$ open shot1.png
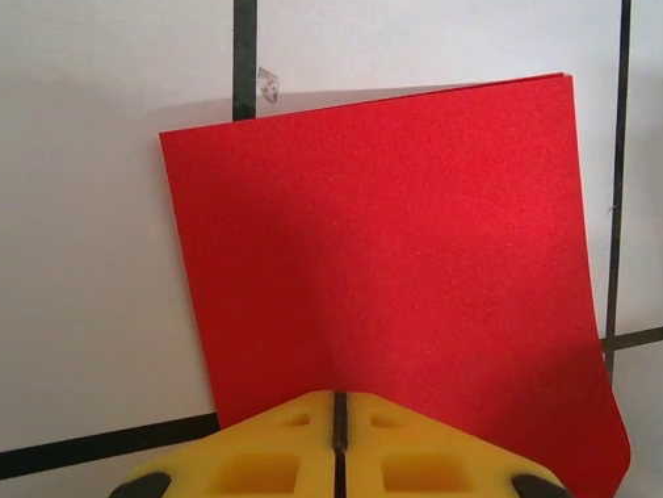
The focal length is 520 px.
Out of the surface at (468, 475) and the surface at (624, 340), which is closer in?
surface at (468, 475)

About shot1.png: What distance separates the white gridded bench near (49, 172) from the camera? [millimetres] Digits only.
71

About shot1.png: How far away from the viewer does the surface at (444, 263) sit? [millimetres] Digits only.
103

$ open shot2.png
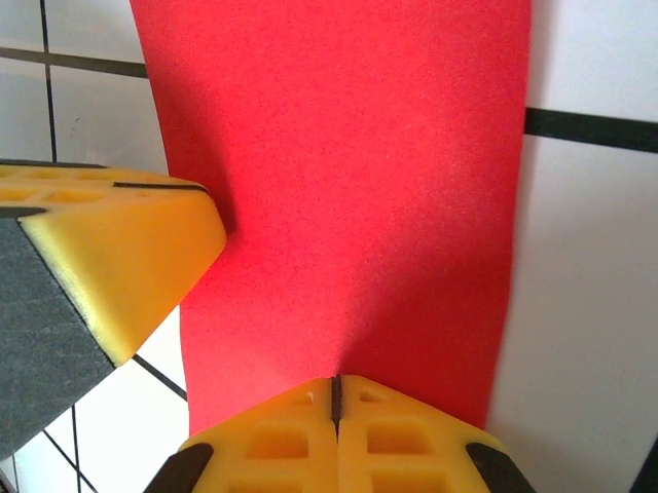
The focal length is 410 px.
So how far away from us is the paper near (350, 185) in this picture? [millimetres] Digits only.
82

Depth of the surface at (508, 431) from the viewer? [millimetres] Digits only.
74

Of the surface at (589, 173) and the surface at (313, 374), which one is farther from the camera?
surface at (313, 374)

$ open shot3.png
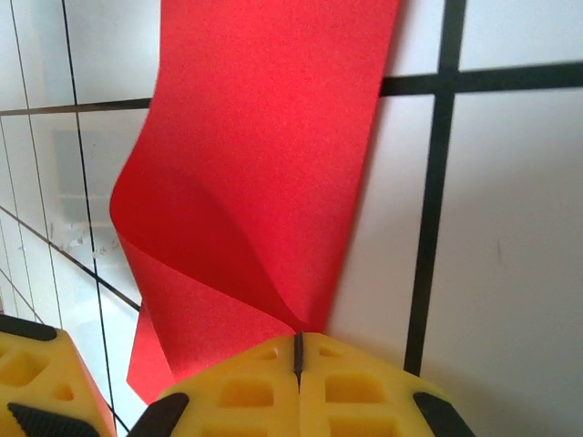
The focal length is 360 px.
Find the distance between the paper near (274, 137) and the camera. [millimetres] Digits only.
96

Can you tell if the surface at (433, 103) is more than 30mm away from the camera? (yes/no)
Yes.

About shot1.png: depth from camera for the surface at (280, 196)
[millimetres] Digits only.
86

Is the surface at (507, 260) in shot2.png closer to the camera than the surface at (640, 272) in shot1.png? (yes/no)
Yes.

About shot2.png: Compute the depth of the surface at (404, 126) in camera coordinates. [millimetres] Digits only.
73

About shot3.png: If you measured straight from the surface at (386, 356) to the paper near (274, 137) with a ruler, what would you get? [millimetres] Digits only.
62

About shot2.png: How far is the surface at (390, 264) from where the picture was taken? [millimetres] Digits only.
80

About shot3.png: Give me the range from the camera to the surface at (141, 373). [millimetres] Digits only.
167

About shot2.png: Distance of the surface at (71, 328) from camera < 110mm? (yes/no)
Yes.

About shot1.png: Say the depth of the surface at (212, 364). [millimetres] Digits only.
85

